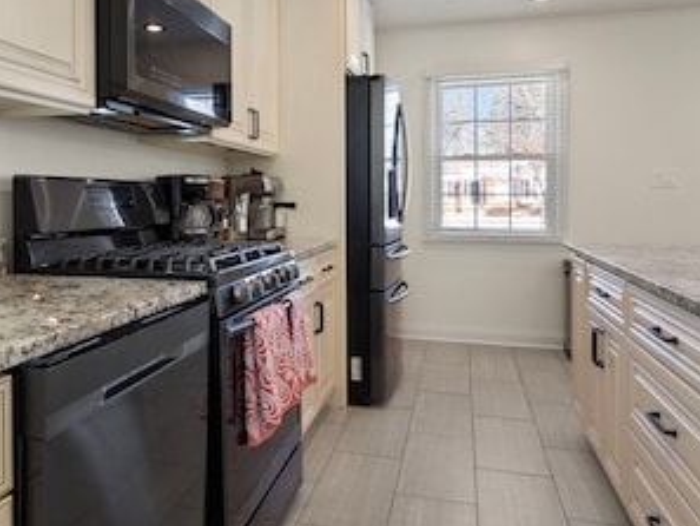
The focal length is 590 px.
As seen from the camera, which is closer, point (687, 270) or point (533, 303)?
point (687, 270)

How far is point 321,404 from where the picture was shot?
2995 mm

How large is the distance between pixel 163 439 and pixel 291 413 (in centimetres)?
89

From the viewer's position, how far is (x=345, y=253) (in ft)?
10.5

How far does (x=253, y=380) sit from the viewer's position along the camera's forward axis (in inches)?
65.1

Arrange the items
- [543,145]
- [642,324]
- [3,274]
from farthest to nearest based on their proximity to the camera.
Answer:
[543,145], [642,324], [3,274]

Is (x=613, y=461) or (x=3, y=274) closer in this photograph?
(x=3, y=274)

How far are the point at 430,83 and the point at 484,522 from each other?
3.36 m

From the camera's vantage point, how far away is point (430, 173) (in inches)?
184

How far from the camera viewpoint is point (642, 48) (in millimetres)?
4330

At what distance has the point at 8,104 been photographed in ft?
4.60

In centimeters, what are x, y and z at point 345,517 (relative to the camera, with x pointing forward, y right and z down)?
(213, -3, 88)

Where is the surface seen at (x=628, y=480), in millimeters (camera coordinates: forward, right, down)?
(2054, 878, 687)

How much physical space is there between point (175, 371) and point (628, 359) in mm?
1460

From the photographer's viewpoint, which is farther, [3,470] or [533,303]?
[533,303]

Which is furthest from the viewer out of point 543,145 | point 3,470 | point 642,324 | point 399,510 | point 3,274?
point 543,145

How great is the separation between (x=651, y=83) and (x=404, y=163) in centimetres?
208

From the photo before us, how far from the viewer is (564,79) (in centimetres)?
441

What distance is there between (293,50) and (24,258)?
196 cm

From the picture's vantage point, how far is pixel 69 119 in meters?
1.88

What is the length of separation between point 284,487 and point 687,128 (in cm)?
388

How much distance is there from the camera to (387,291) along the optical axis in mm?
3228

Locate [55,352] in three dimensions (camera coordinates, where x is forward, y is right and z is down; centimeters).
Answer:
(91, -48, 14)
